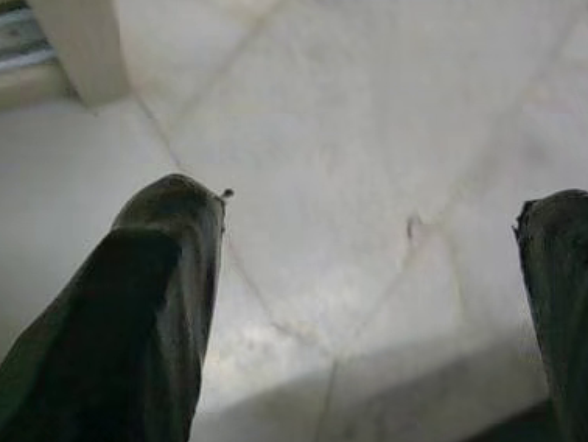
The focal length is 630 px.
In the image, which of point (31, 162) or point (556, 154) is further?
point (556, 154)

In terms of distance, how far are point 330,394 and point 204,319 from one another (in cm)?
60.5

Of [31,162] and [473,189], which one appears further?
[473,189]

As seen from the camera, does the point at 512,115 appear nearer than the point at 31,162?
No

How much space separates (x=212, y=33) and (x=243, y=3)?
4.7 cm

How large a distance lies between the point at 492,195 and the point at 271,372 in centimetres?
31.7

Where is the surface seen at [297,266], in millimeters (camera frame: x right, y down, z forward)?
(4, 48, 669)

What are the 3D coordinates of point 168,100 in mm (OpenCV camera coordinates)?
(-126, -121, 636)

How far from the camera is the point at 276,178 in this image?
2.175 ft

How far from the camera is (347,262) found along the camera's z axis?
68.1cm

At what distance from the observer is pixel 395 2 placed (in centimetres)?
69.3

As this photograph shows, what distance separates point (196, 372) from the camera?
0.274ft

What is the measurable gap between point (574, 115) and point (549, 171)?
0.081 m

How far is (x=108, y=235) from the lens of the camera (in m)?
0.075

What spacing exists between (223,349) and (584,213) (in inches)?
23.09

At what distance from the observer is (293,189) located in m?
0.667

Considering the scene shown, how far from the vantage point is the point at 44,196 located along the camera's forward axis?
1.994ft

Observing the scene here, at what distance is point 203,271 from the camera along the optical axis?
0.086 meters

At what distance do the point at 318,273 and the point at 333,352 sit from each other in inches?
3.30

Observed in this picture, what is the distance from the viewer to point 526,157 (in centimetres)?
73.2

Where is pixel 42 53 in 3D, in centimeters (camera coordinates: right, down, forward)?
(-20.2, -13.4, 50.8)
